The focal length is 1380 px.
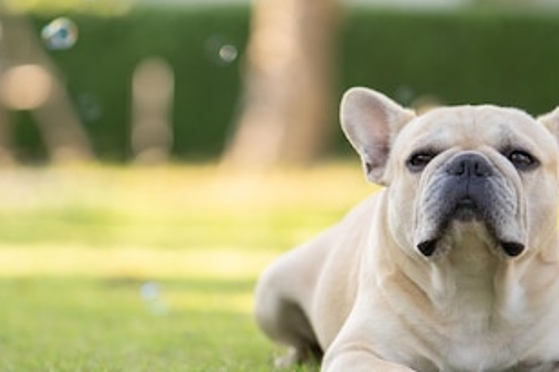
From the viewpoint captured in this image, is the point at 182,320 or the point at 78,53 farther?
the point at 78,53

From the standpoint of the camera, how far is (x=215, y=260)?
9864 mm

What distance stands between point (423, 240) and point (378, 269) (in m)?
0.43

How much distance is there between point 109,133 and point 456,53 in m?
5.25

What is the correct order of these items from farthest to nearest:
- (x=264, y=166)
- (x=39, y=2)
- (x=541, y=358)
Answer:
1. (x=39, y=2)
2. (x=264, y=166)
3. (x=541, y=358)

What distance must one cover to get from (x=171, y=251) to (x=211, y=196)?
434cm

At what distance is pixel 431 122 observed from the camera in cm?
492

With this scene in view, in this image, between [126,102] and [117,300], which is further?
[126,102]

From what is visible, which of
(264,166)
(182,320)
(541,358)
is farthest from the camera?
(264,166)

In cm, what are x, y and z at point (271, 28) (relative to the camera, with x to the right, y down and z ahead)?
(-10, -189, 1663)

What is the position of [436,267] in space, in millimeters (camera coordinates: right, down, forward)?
(533, 278, 4700)

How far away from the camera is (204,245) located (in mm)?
10786

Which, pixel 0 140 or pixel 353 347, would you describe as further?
pixel 0 140

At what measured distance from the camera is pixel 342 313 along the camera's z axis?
5.33 meters

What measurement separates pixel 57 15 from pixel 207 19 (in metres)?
2.15

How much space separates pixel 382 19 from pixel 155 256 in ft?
36.2

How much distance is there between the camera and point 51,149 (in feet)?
63.9

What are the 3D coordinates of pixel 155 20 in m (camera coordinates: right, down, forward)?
(-1.78, -2.37, 19.87)

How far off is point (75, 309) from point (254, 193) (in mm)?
7459

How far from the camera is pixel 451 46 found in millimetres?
20594

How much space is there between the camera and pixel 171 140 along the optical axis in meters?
20.1

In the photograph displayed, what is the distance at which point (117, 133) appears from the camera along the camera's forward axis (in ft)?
65.6

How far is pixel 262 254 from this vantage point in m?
10.2
